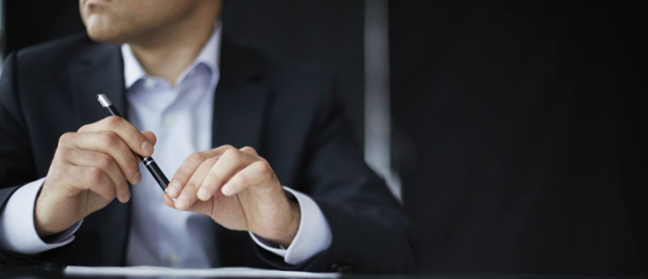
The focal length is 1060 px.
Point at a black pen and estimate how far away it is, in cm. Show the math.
Position in the image: (144, 160)
Edges: (99, 94), (165, 191)
Span in pixels = sqrt((165 - 99)^2 + (191 - 94)^2) = 117 px
Actual span: about 12.8 cm
Depth = focal length * actual span / span in pixels = 1060 * 12.8 / 117 = 116.0 cm
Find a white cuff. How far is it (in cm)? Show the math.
Position in the image: (305, 234)
Edges: (286, 262), (319, 206)
Span in pixels = sqrt((319 - 286)^2 + (262 - 206)^2) = 65 px
Actual span: about 7.8 cm
Depth = focal length * actual span / span in pixels = 1060 * 7.8 / 65 = 127.2 cm
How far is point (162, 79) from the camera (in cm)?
140.6
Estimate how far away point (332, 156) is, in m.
1.470
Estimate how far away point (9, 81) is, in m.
1.327
